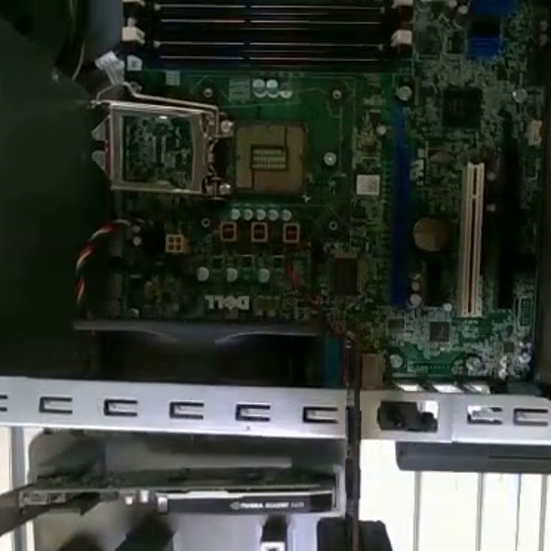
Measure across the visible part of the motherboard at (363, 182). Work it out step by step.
Actual size ≈ 24.7 cm
Opposite edges: (105, 169), (541, 192)
Size in the image = √((541 − 105)² + (192 − 169)²) = 437 px
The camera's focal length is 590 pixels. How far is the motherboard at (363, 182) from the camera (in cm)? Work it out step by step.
Distance from the camera = focal length × actual size ÷ size in the image = 590 × 24.7 ÷ 437 = 33.3 cm
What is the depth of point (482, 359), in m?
0.347
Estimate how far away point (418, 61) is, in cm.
33.3
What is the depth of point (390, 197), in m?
0.340
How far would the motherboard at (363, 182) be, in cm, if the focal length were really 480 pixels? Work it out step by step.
Distance from the camera = focal length × actual size ÷ size in the image = 480 × 24.7 ÷ 437 = 27.1 cm
